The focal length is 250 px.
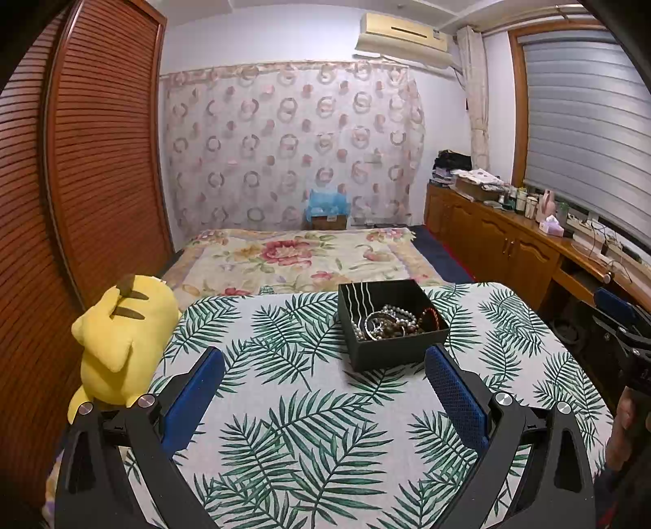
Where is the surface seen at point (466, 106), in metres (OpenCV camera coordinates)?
(1.405, -1.702, 1.770)

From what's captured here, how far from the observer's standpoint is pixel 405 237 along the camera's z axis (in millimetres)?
1465

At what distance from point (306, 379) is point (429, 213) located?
232.5 cm

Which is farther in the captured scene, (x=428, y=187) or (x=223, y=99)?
(x=428, y=187)

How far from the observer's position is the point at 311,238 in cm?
142.2

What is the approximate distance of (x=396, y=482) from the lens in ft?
0.575

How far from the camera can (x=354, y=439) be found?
0.223 m

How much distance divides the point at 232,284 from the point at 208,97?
172.8 cm

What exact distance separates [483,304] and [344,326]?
29.5cm

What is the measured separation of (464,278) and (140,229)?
151.1 cm

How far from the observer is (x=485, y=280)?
1.522 m

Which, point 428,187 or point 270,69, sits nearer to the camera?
point 270,69

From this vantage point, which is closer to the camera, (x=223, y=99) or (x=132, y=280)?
(x=132, y=280)

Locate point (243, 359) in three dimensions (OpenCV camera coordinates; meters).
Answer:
(-0.112, 0.114, 0.319)

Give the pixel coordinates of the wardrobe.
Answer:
[102,163]

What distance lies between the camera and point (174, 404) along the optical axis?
0.065 meters

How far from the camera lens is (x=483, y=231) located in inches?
59.51

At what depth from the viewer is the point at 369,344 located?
0.277m
